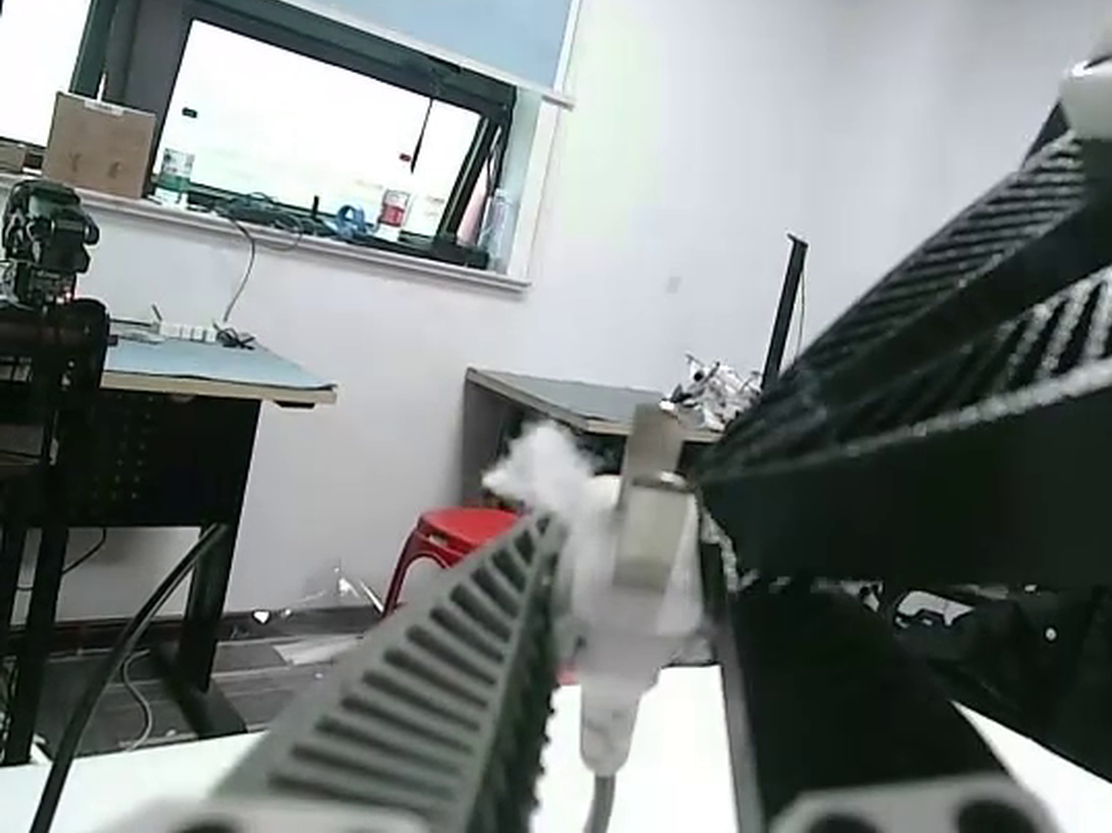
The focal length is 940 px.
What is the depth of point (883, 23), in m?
2.898
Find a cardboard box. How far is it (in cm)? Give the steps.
Location: (98, 143)
Endpoints: (91, 188), (108, 103)
Apparent size = √((108 - 91)² + (188 - 103)²) = 87 px
Physical size ≈ 16.3 cm
Distance from the camera = focal length × physical size / apparent size = 940 × 16.3 / 87 = 176.1 cm
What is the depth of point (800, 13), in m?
2.787
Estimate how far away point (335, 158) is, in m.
2.153
